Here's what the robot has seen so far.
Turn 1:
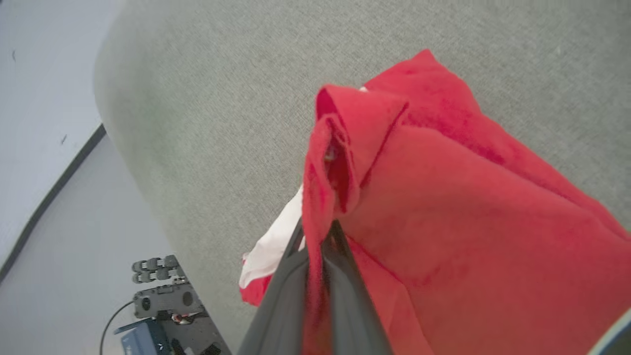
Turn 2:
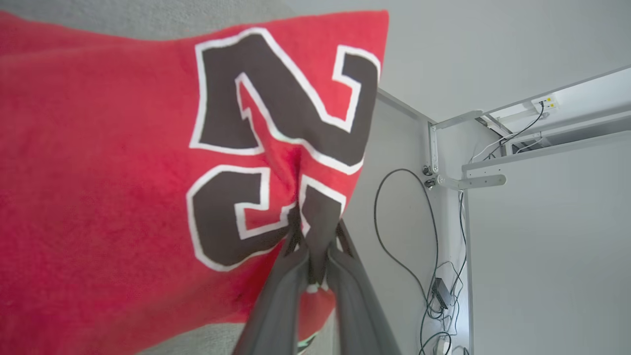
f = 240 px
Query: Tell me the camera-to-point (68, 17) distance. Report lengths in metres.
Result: 0.150 m.
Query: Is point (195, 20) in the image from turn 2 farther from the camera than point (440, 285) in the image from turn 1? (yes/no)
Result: Yes.
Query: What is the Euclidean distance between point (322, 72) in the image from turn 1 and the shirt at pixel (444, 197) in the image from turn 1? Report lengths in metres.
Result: 0.117 m.
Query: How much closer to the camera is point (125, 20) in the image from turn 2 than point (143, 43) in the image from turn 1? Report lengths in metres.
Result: 0.079 m.
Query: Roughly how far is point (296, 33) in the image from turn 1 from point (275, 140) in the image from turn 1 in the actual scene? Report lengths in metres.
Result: 0.086 m.
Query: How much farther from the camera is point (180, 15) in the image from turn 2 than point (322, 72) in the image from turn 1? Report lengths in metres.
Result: 0.031 m.
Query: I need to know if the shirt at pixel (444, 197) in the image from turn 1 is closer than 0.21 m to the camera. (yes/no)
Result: Yes.
